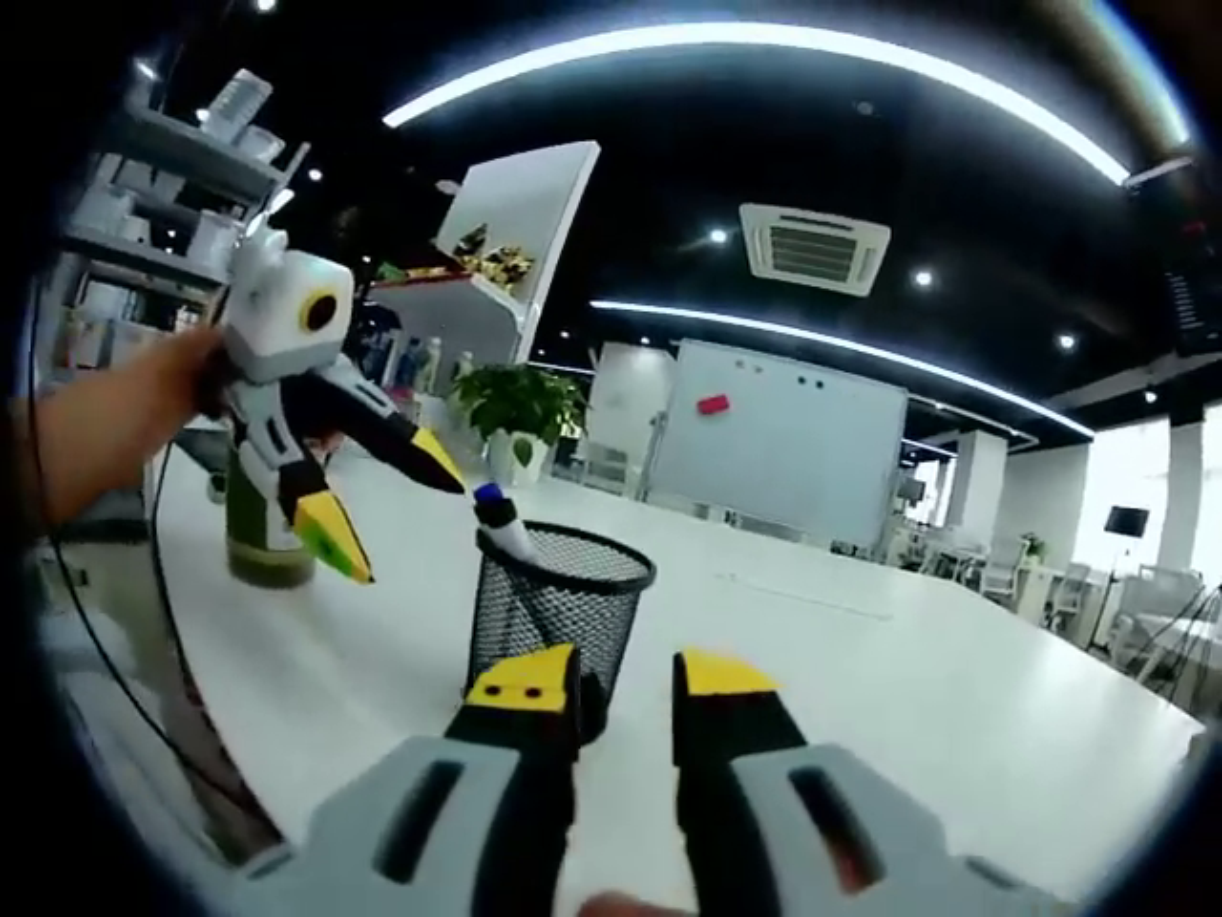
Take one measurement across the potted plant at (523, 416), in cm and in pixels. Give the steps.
Physical size ≈ 29.0 cm
Edges: (479, 437), (580, 391)
Apparent size = √((580 − 479)² + (437 − 391)²) = 111 px
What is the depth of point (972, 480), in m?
4.483
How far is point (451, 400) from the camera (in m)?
1.045
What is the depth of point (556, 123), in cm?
209.4
